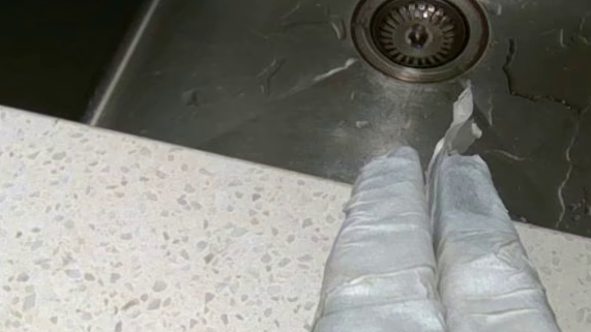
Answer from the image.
Depth to the sink at pixel (x=273, y=55), please.
A: 1164 mm B: 582 mm C: 291 mm D: 2326 mm
B: 582 mm
What's the distance to the spot at (x=235, y=121) from the camera position?
A: 853 mm B: 546 mm
B: 546 mm
Where along the depth axis is the spot at (x=289, y=51), counting from the camera?
A: 585 mm B: 919 mm
A: 585 mm
What's the distance to the spot at (x=284, y=144) from the camera position?
A: 251 mm B: 534 mm C: 1134 mm
B: 534 mm
How much distance lies between the spot at (x=449, y=29) and the sink at pixel (x=273, y=55), point to point?
A: 157 mm B: 62 mm C: 98 mm D: 39 mm
A: 157 mm
Report the depth value at the spot at (x=449, y=29).
A: 587 mm B: 293 mm
A: 587 mm
Find the distance between the spot at (x=381, y=99) and the camera.
A: 266 mm B: 552 mm
B: 552 mm
What's the distance between the spot at (x=284, y=144) and the spot at (x=235, y=121)?
A: 24 mm B: 12 mm C: 45 mm D: 7 mm
C: 45 mm
